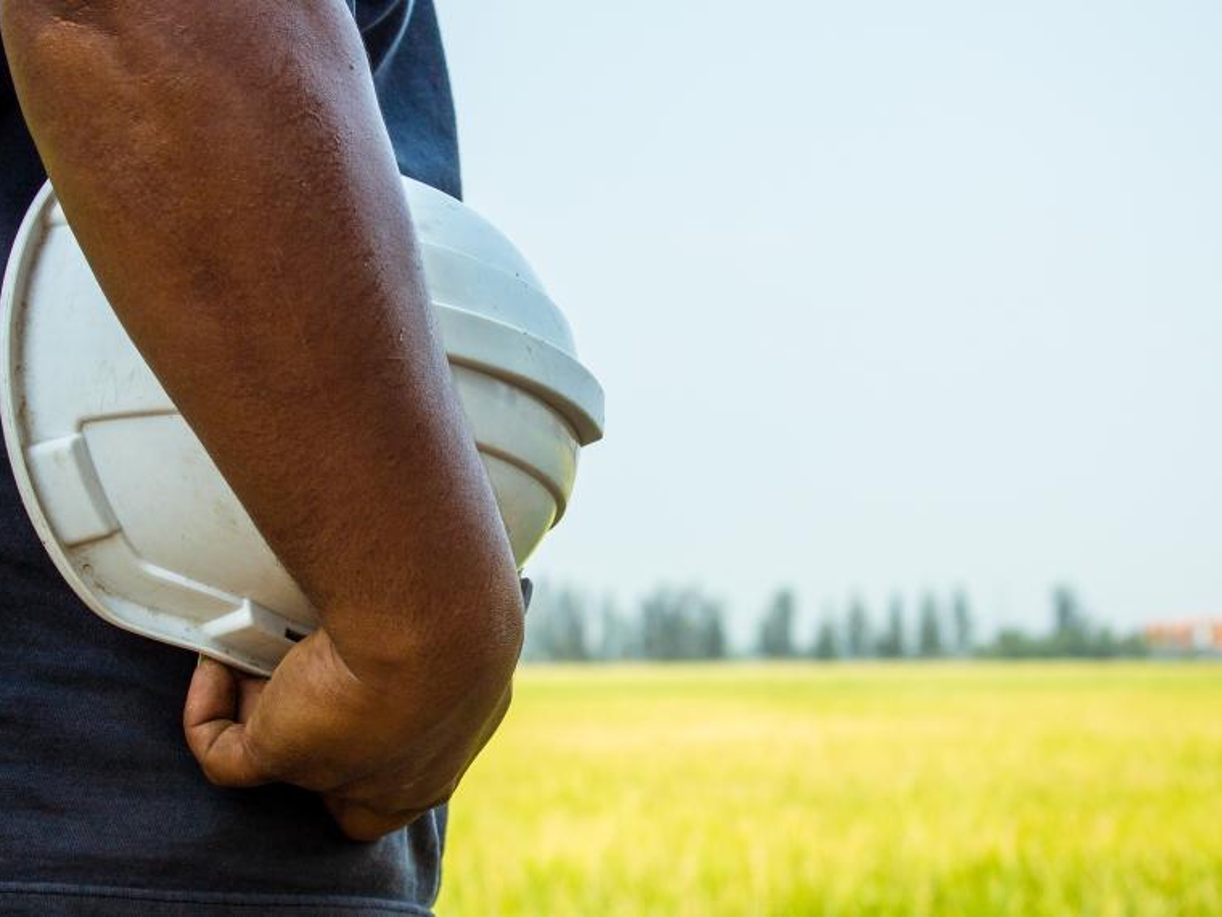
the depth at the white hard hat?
780 millimeters
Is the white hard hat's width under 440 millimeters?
Yes
